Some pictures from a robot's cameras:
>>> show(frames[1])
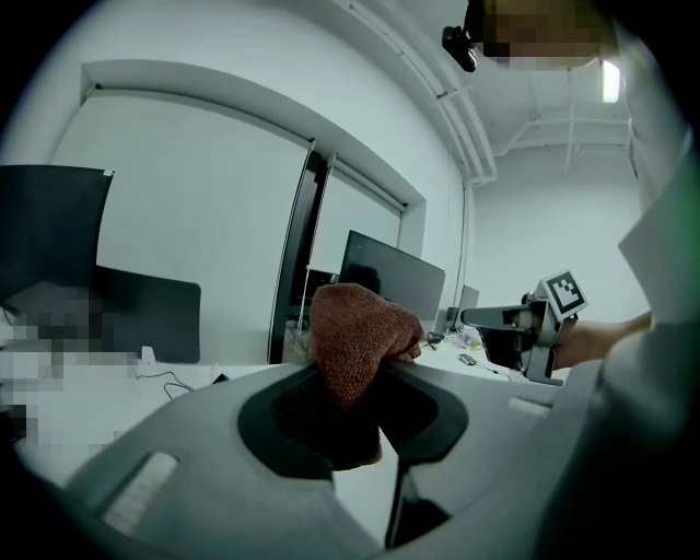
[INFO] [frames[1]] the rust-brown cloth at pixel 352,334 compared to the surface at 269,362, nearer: rust-brown cloth at pixel 352,334
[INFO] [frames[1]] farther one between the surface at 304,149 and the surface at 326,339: surface at 304,149
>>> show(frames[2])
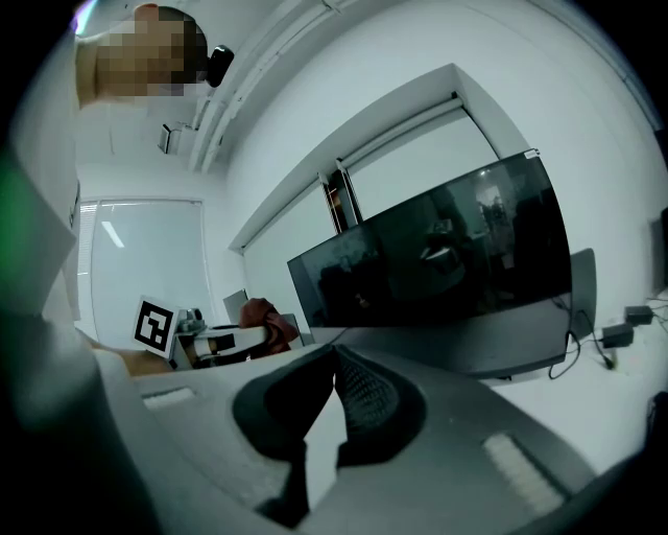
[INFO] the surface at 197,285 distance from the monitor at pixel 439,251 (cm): 185
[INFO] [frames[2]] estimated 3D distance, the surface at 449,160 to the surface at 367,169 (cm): 40
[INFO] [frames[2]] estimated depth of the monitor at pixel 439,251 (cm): 23
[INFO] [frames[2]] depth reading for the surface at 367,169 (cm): 74
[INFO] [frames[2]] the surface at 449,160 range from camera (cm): 51
